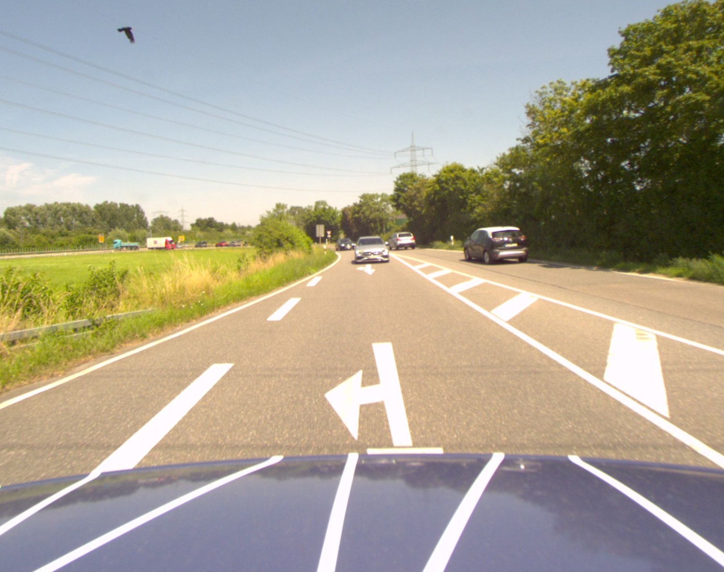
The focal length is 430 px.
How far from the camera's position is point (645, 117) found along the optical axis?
15047mm

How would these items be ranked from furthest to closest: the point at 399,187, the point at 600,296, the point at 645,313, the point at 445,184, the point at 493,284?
the point at 399,187, the point at 445,184, the point at 493,284, the point at 600,296, the point at 645,313

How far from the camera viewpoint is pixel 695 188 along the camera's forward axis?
13.1 m

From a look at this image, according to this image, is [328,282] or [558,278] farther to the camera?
[328,282]

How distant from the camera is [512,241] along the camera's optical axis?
16.8 meters

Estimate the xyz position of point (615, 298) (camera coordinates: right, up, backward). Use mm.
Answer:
(5752, -246, -9979)

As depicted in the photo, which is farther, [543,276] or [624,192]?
[624,192]

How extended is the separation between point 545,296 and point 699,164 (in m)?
7.45

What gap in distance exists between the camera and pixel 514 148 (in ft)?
80.1

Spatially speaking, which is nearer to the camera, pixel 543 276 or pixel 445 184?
pixel 543 276

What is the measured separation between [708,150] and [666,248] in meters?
3.39

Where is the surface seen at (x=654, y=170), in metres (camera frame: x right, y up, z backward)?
(9.95, 3.97, -14.45)

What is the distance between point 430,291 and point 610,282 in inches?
207

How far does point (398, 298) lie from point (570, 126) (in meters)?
14.1

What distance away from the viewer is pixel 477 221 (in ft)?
108

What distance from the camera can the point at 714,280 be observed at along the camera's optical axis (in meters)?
10.6

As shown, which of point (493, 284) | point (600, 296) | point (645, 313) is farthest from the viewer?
point (493, 284)

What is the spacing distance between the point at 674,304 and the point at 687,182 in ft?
22.0

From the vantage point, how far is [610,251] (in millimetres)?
17525

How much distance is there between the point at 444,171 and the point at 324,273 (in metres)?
23.4

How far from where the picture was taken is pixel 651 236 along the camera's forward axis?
15.3 meters

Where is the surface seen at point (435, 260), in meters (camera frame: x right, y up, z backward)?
(4.04, 1.47, -23.71)

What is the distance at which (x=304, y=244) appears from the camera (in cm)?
3330
